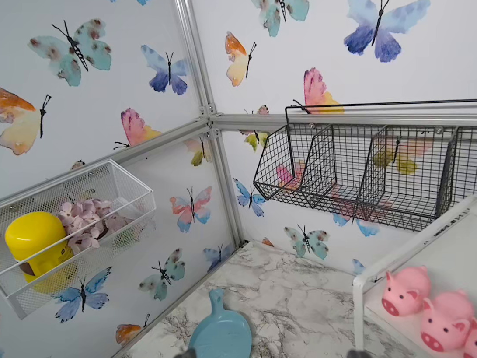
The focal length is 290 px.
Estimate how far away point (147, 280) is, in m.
0.800
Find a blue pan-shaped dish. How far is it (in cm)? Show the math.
Pixel: (221, 340)
Opposite edges: (197, 325), (251, 338)
Span in pixels = sqrt((251 - 197)**2 + (338 - 325)**2) = 56 px
True span ~ 13.4 cm
Depth = focal length * true span / span in pixels = 290 * 13.4 / 56 = 69.4 cm
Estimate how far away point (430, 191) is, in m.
0.557
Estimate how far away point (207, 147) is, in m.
0.876
